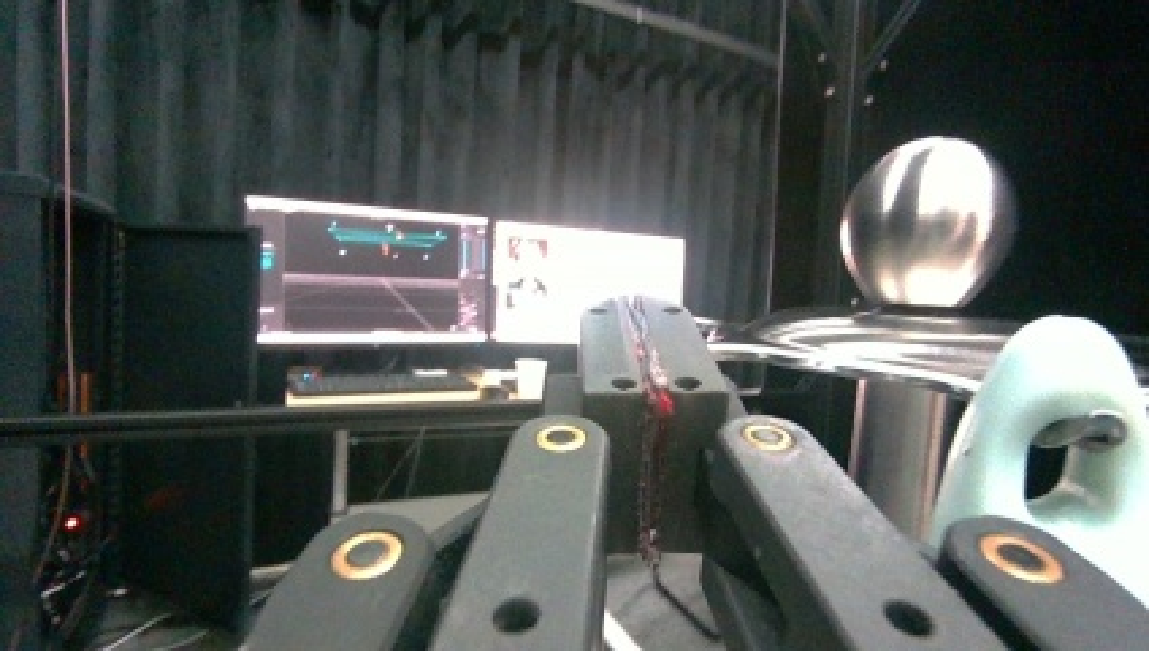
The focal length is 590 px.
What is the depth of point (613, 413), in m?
0.083
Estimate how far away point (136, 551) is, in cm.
161.6
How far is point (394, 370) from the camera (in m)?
1.587
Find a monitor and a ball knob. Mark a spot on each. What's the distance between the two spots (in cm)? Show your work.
Monitor: pixel (372, 272), depth ≈ 149.8 cm
Ball knob: pixel (928, 218), depth ≈ 11.5 cm
Difference across the image ≈ 59.5 cm
Depth difference = 149.8 - 11.5 = 138.3 cm
Straight-line distance = sqrt(difference across the image^2 + depth difference^2) = sqrt(59.5^2 + 138.3^2) = 150.6 cm
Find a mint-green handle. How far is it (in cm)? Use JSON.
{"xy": [1058, 378], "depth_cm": 6.5}
